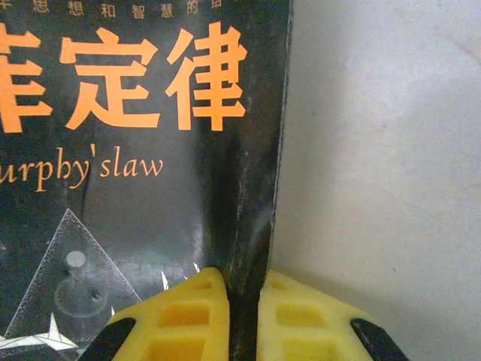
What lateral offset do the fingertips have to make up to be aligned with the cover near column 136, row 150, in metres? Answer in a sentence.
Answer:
In the left-right direction, the cover near column 136, row 150 is displaced from the claw by 0.034 metres to the left.
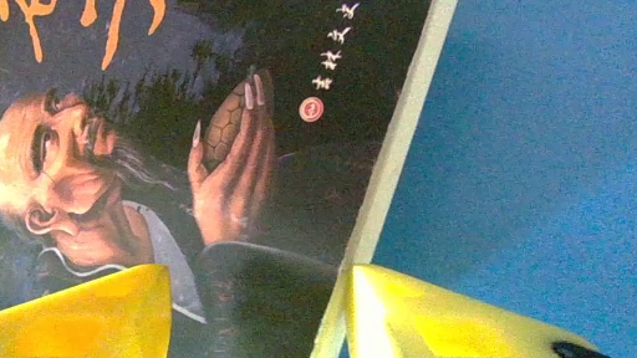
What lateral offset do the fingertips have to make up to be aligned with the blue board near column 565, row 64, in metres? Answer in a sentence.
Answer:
In the left-right direction, the blue board near column 565, row 64 is displaced from the claw by 0.077 metres to the right.
